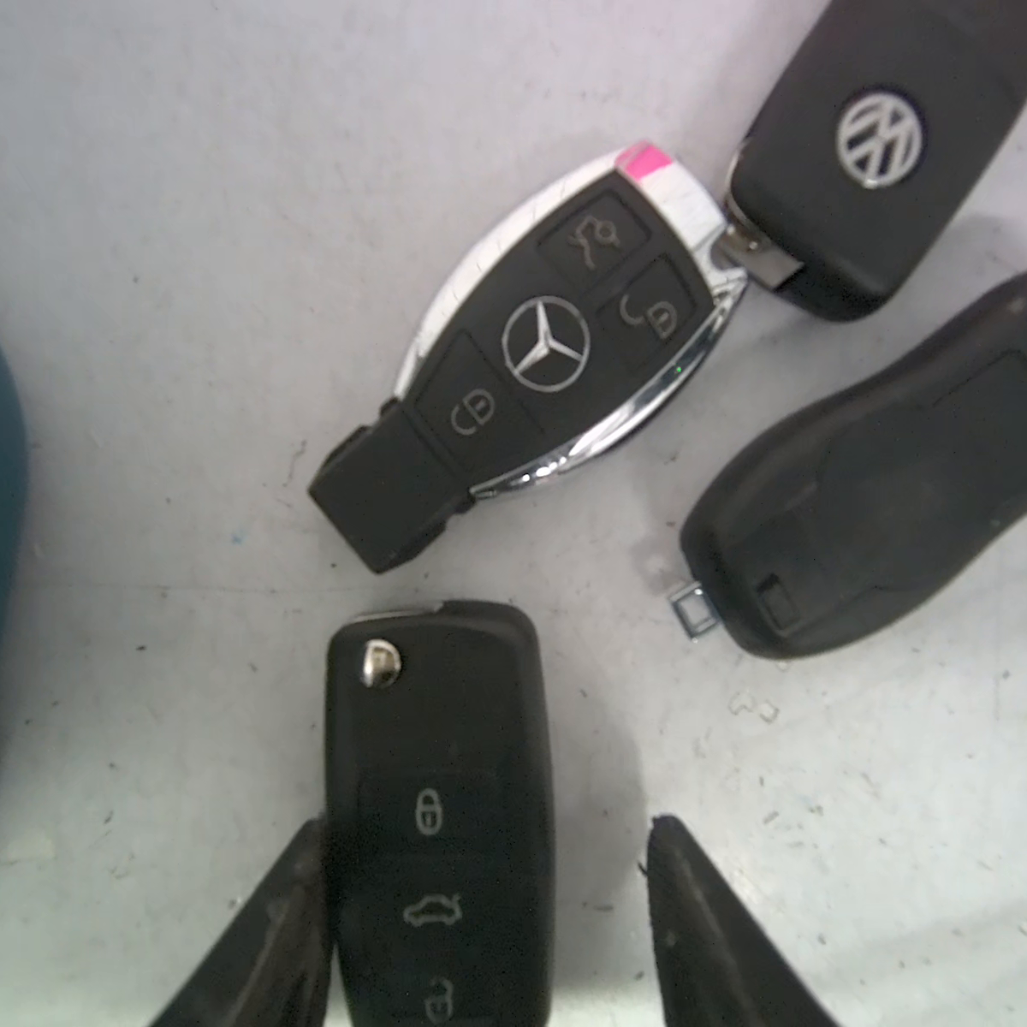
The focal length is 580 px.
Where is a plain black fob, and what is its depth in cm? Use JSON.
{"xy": [925, 461], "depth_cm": 8.0}
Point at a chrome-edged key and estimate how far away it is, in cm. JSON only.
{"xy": [560, 356], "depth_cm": 8.2}
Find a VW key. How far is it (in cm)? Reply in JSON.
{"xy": [880, 153], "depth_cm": 8.2}
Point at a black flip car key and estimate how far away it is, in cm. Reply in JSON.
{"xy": [440, 799], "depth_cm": 8.3}
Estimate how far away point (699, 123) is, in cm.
9.7
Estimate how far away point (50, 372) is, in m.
0.094
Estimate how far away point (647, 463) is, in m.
0.098
